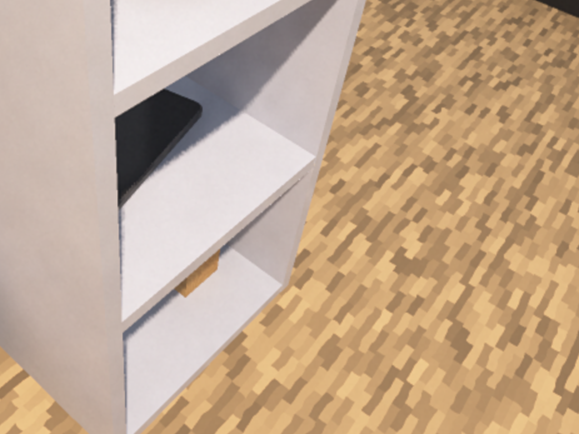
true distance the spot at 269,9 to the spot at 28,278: 0.237 m
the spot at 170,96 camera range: 0.530 m
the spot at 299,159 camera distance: 0.517 m
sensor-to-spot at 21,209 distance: 0.365 m
